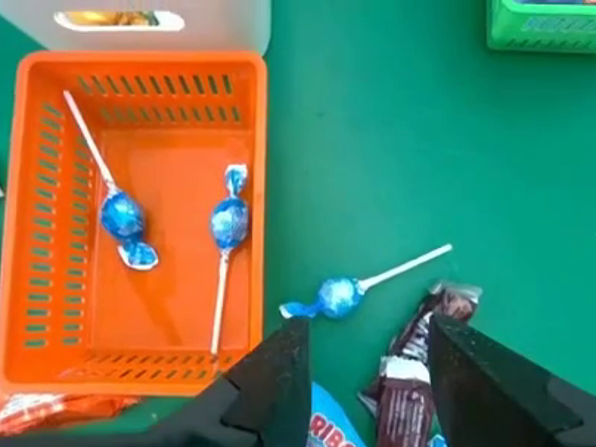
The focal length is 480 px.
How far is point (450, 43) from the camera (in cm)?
27.8
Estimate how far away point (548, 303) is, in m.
0.260
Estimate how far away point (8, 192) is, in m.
0.208
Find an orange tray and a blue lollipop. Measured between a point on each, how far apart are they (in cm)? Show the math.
Orange tray: pixel (105, 325), depth ≈ 25.5 cm
Blue lollipop: pixel (229, 214), depth ≈ 24.6 cm
Difference across the image ≈ 8.9 cm
Depth difference = 25.5 − 24.6 = 0.9 cm
Total distance = √(difference across the image² + depth difference²) = √(8.9² + 0.9²) = 8.9 cm
